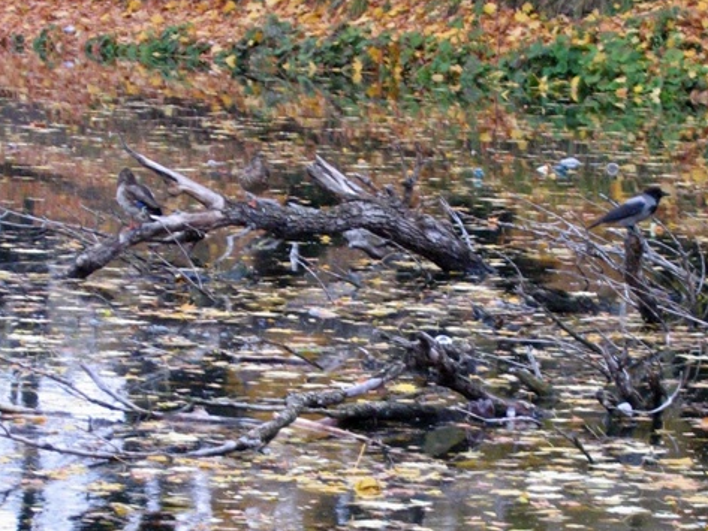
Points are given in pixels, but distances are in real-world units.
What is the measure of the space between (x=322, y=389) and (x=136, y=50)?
36.7 meters

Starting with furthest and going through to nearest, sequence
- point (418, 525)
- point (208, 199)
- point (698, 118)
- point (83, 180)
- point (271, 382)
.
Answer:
point (698, 118) → point (83, 180) → point (208, 199) → point (271, 382) → point (418, 525)

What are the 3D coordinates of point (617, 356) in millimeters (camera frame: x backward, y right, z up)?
(-14741, 1108, -384)

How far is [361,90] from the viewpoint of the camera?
138 feet

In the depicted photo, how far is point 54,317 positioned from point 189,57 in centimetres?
3293

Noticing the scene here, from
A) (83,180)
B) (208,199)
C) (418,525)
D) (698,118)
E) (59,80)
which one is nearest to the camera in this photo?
(418,525)

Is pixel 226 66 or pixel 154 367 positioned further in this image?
pixel 226 66

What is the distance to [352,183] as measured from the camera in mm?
20389

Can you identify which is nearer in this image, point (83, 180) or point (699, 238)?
point (699, 238)

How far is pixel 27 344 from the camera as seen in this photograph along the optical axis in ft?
53.0

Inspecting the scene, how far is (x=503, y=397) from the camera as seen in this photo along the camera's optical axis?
14.9 metres

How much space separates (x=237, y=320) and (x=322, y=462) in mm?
4998

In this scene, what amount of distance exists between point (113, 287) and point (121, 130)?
1380 centimetres

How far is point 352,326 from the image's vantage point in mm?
17519

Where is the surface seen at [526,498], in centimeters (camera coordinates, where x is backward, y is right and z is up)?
(-1209, 59, -80)

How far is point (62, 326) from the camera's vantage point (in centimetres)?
1700

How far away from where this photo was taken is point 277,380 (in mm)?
15180

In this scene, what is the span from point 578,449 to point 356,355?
3.02 metres

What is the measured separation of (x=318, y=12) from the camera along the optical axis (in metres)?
50.1

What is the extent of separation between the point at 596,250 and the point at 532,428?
3.97 metres

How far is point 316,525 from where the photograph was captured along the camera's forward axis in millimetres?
11273

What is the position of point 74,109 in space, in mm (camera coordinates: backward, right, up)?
(-36306, -2895, 1610)

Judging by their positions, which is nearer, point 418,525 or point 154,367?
point 418,525
